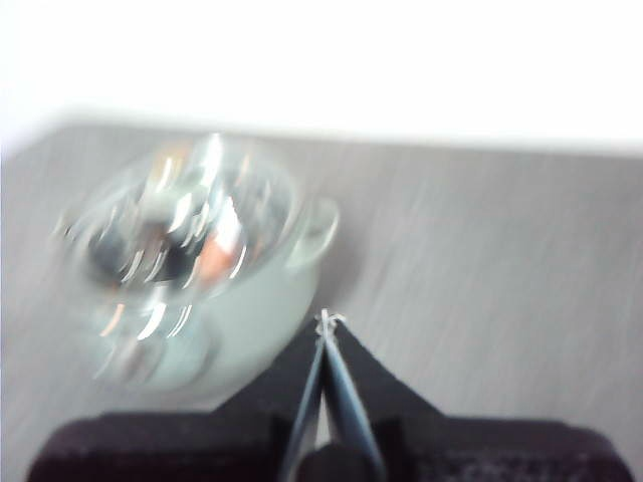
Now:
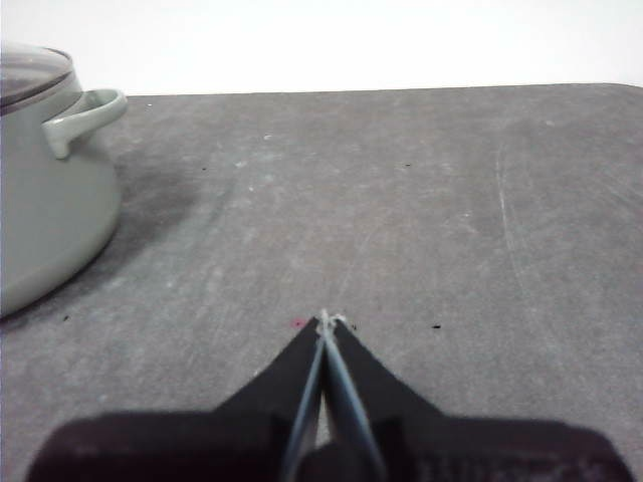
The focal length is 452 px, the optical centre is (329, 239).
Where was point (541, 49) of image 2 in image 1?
out of view
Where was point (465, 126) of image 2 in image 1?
[610, 199]
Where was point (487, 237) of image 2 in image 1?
[605, 347]
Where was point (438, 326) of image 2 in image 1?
hidden
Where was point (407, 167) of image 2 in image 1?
[544, 248]
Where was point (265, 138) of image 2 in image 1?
[419, 192]
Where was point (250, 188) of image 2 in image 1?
[406, 254]
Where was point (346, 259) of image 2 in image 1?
[481, 348]
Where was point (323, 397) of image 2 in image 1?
on the gripper
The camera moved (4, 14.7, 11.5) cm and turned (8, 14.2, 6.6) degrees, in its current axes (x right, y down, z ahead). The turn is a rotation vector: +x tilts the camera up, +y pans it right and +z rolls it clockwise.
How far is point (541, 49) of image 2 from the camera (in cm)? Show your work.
Match in image 1: out of view, so can't triangulate
Depth ≈ 67.4 cm
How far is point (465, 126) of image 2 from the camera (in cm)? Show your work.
Match in image 1: (610, 199)
Lens distortion: small
Corrected for the turn = (610, 199) rotated by (-8, -14.2, -6.6) degrees = (470, 241)
Disparity in y = 241 - 126 = 115 px
Pixels from centre = 241 - 239 = 2 px
Depth = (focal length × move down - pixels from centre × move ahead) / disparity = (452 × 14.7 - 2 × 11.5) / 115 = (6644.4 - 23) / 115 = 6621.4 / 115 = 57.6 cm
